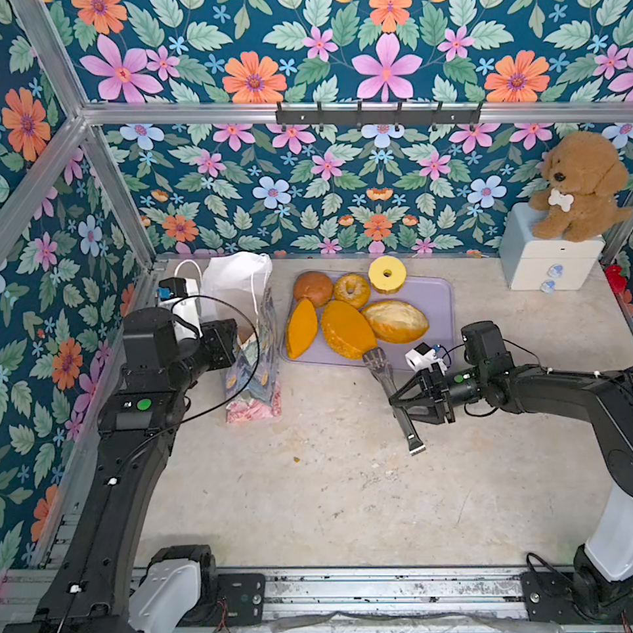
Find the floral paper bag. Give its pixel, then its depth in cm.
(241, 286), 90.9 cm
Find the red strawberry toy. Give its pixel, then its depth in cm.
(618, 283), 119.3 cm
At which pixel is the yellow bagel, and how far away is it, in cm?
(352, 288), 113.2 cm
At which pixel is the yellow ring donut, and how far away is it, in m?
(387, 274), 1.129 m
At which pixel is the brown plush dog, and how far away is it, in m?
(586, 186), 0.927 m
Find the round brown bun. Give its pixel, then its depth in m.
(310, 285), 1.094 m
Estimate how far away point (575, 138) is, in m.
0.92
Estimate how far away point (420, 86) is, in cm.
93.0
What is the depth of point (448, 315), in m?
1.11
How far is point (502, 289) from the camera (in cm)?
116.6
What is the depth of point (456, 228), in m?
1.21
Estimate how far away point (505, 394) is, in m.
0.73
